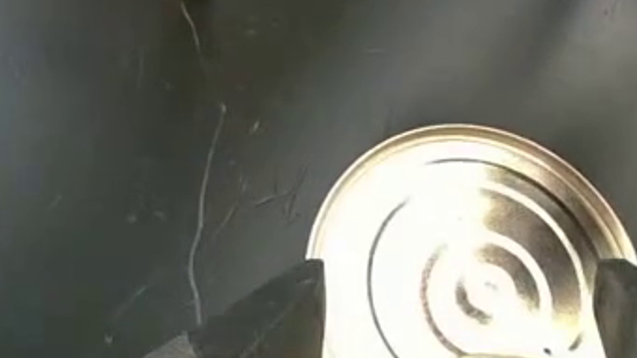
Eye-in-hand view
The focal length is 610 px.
* **the lid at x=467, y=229 distance from fingertips:** 4.3 cm
